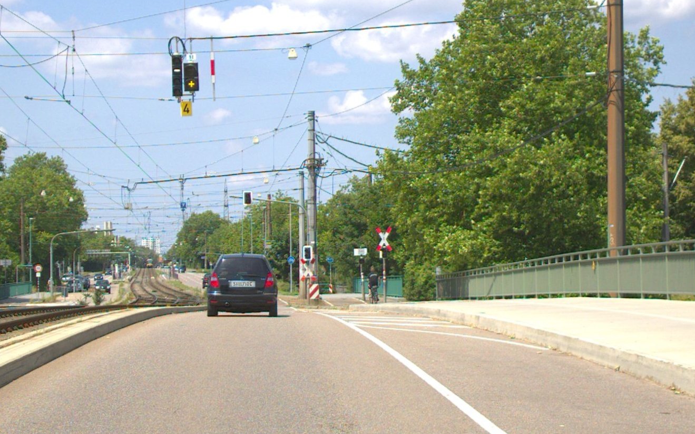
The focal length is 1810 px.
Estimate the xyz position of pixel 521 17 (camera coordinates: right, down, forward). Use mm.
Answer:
(7521, -8595, 78674)

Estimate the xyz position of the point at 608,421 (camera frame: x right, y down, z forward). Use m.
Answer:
(2.11, 1.65, 14.69)

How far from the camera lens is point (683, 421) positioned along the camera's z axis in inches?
576

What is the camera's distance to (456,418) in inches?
581

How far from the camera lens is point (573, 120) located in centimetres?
8013

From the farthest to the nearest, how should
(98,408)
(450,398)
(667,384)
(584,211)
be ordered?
(584,211) → (667,384) → (450,398) → (98,408)

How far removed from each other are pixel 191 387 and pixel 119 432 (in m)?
4.16

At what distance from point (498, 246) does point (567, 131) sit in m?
6.65

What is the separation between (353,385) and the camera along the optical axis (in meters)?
18.1

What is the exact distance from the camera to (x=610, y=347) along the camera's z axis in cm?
2189

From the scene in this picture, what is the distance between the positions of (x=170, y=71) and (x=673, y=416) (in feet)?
109

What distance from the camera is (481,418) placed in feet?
48.7

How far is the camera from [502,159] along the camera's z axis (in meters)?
74.5

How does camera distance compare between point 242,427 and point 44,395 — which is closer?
point 242,427

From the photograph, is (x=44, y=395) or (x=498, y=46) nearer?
(x=44, y=395)

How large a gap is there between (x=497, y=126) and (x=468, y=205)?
3.59m

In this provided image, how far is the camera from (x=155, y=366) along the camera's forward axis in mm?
20906

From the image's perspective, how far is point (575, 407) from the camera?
15.9 metres

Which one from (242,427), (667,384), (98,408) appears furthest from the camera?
(667,384)

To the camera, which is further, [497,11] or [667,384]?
[497,11]

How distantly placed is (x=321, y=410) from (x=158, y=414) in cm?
150

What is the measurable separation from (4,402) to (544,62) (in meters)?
64.7

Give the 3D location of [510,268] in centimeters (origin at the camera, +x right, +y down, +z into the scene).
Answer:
(667, 213, 7437)
